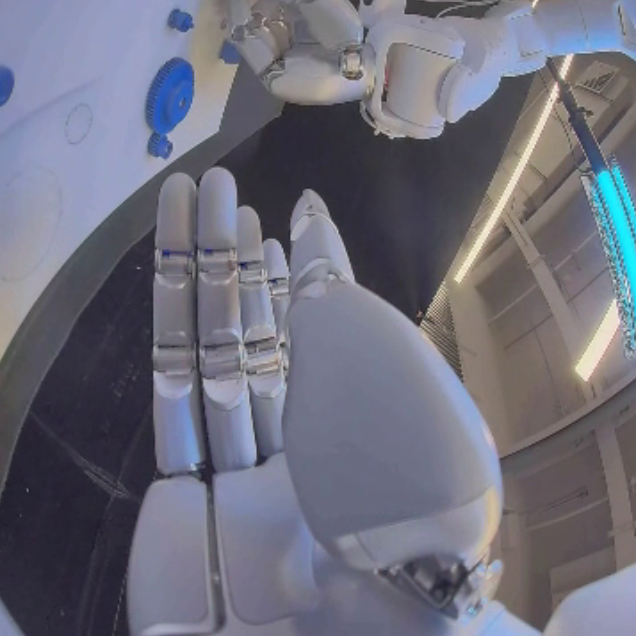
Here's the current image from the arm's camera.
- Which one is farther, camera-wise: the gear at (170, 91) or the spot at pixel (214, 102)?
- The spot at pixel (214, 102)
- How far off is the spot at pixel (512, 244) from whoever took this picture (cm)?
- 243.8 centimetres
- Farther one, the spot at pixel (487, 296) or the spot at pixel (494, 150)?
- The spot at pixel (487, 296)
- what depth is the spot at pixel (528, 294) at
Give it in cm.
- 207.1 centimetres
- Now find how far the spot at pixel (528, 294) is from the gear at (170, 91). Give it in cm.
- 316.4 centimetres
